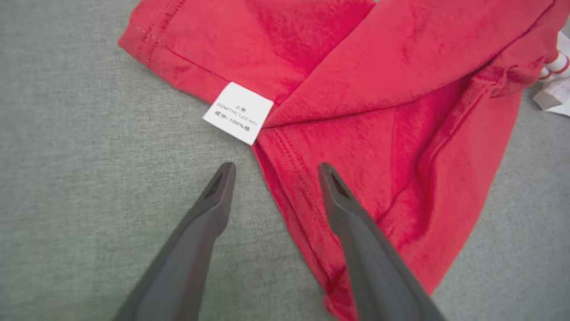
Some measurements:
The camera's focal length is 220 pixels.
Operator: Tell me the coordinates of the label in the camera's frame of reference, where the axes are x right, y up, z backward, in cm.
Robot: -2.3, 2.1, -11.0
